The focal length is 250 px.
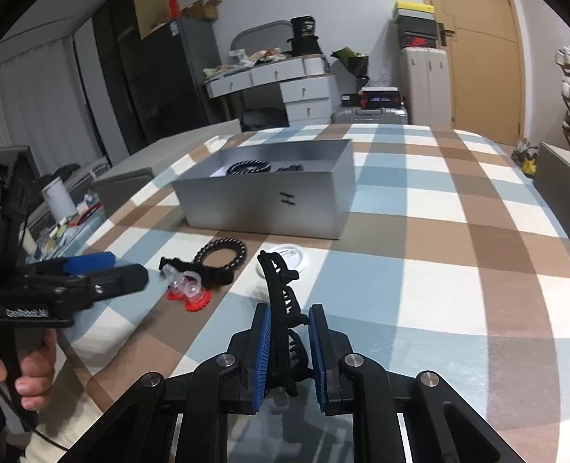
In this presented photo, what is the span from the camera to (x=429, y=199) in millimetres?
240

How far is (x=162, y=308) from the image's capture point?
0.188 m

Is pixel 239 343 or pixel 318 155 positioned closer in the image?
pixel 239 343

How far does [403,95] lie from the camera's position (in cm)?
150.3

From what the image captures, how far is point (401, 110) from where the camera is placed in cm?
122.3

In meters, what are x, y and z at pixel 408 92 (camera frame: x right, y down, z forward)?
(0.807, -0.938, 1.327)

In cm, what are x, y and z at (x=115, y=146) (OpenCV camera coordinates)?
(-207.1, -107.1, 242.6)

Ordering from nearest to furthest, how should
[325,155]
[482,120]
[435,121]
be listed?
[325,155], [435,121], [482,120]

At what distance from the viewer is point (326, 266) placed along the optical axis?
0.633 ft

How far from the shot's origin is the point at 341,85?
1.764m

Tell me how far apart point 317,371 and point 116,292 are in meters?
0.125

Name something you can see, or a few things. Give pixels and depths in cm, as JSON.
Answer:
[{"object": "blue-and-brown checked tablecloth", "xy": [425, 224], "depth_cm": 20.8}]

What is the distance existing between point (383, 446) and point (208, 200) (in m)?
0.248

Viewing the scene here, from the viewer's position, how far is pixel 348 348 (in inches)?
3.23

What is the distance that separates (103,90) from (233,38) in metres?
1.620

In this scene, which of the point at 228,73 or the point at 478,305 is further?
the point at 228,73

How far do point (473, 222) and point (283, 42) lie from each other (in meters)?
2.157

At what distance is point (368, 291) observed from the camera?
164 millimetres
